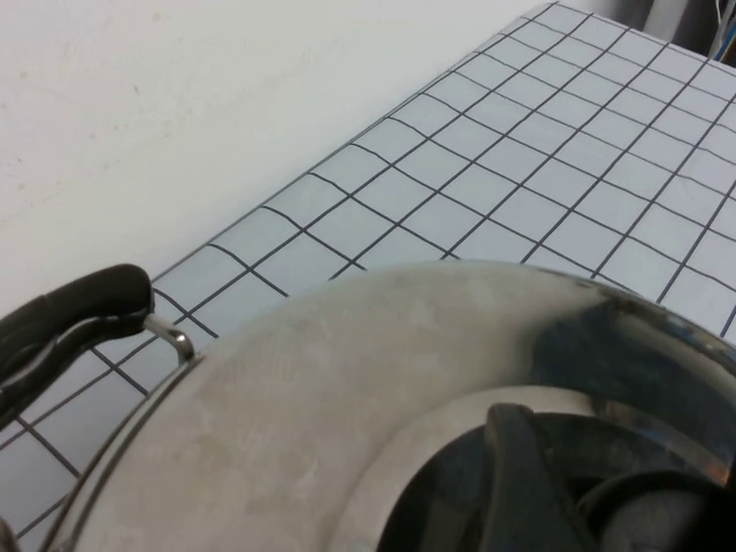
State how much farther from the camera the spot at pixel <477, 24> is than the spot at pixel <23, 61>. [centimetres] Number only.
Answer: 32.4
Taking 51 centimeters as the threshold, is the spot at pixel <64, 56> beyond it from the camera?
Answer: no
Is the spot at pixel <231, 238> nearer to the point the photo was taken from than the spot at pixel <93, 319>?
Answer: no
I need to know which of the spot at pixel <688, 216> and the spot at pixel <70, 454> is farther from the camera.
Answer: spot at pixel <688, 216>
